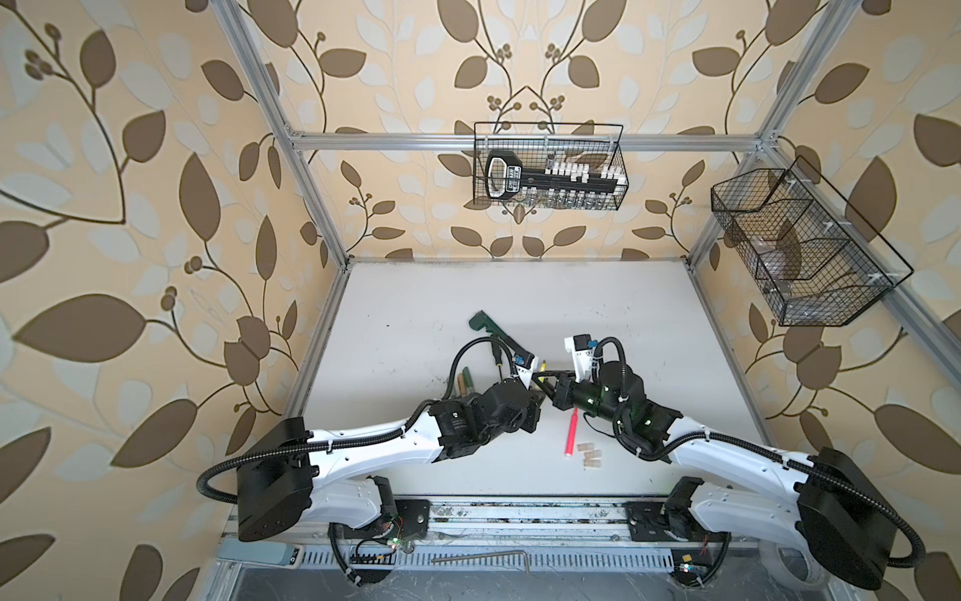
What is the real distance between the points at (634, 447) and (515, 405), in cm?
22.2
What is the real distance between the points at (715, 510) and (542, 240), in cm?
83.7
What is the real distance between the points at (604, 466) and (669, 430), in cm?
29.3
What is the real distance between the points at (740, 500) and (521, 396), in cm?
37.1
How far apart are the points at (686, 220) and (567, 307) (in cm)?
46.3
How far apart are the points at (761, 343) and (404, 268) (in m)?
1.049
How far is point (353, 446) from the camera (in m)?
0.462
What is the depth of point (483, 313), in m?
1.075
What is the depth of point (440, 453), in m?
0.541
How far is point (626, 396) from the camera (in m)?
0.592
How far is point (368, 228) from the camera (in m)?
1.173
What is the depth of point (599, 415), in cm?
67.3
